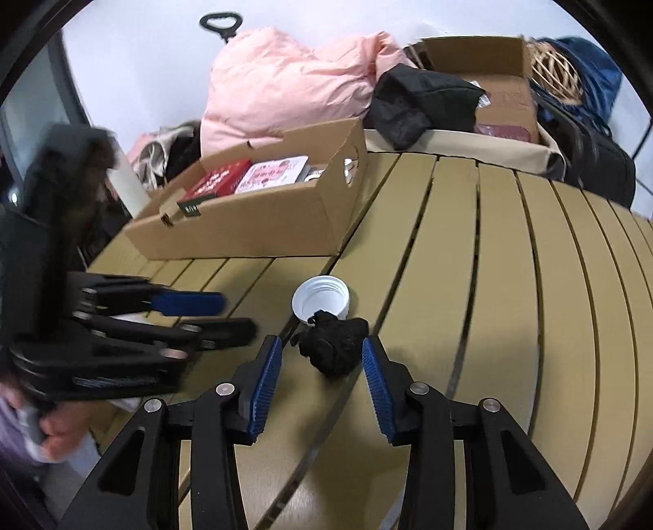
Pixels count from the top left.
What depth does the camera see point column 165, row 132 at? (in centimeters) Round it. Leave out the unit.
66
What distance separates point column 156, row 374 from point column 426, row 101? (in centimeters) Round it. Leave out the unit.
42
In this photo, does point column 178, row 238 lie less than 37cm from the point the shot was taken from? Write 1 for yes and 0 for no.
1
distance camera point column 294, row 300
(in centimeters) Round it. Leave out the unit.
18
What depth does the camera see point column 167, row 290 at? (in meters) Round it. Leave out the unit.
0.15
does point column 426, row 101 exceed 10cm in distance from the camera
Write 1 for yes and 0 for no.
1
